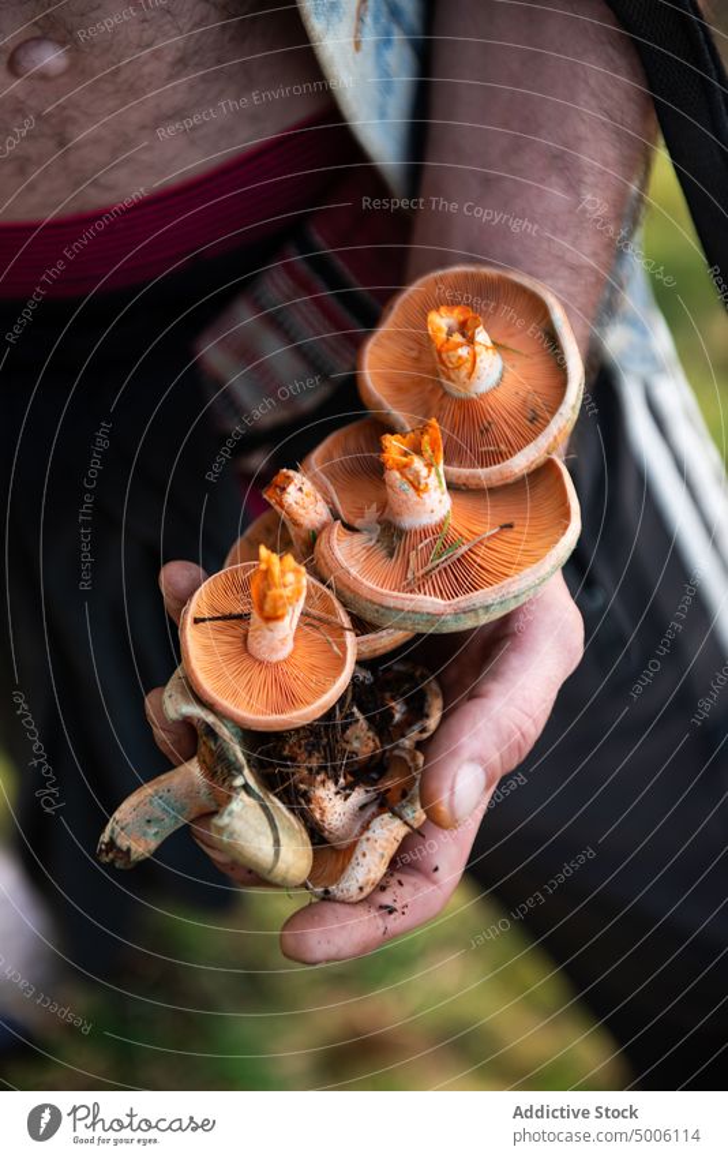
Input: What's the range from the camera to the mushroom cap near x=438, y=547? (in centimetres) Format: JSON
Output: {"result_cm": 52.2}
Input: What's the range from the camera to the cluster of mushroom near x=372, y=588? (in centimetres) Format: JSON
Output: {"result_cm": 49.8}
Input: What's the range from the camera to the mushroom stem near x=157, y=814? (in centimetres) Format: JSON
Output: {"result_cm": 51.2}
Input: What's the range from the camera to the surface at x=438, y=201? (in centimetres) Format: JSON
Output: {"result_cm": 62.0}
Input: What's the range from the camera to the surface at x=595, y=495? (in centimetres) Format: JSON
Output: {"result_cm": 66.1}
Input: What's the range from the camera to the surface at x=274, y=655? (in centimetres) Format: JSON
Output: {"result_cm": 50.5}
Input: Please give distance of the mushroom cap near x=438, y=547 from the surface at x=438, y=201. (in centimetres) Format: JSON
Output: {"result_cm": 16.7}
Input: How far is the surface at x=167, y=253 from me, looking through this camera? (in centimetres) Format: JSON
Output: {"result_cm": 59.5}
